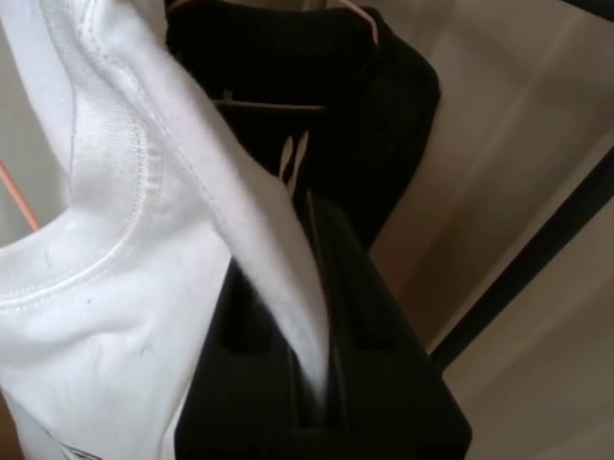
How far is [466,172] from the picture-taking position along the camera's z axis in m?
0.67

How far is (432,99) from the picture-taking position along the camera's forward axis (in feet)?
2.11

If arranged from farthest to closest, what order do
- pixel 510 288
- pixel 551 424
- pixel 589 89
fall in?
pixel 551 424 > pixel 589 89 > pixel 510 288

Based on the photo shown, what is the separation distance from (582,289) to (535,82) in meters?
0.27

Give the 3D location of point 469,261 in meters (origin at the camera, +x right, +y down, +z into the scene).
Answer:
(0.244, 0.048, 0.719)

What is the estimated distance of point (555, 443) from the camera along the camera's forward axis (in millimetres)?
731

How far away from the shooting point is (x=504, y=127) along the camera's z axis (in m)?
0.60

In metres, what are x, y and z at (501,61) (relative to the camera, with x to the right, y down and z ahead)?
(0.232, -0.202, 0.569)

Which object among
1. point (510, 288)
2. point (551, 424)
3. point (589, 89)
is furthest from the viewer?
point (551, 424)

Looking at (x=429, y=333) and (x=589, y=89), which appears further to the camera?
(x=429, y=333)

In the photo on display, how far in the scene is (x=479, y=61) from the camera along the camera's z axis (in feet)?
1.92

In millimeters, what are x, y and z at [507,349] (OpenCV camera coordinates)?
(309, 185, 740)

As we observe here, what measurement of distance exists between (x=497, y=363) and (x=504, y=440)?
15.6 cm

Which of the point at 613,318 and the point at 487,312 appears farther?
the point at 613,318

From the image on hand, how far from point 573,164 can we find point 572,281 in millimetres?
162

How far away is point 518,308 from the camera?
0.70m

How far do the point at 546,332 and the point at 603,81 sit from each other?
34.9cm

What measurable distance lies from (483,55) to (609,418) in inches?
20.08

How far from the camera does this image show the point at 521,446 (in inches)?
30.85

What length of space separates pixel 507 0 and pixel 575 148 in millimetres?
184

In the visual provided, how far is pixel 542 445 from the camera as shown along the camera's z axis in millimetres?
750

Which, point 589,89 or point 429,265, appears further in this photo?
point 429,265

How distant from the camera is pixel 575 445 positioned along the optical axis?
0.71m
